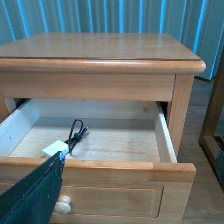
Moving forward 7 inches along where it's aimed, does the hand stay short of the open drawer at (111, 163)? Nope
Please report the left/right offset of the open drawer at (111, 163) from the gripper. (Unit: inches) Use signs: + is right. -0.8
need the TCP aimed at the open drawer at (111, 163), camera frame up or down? down
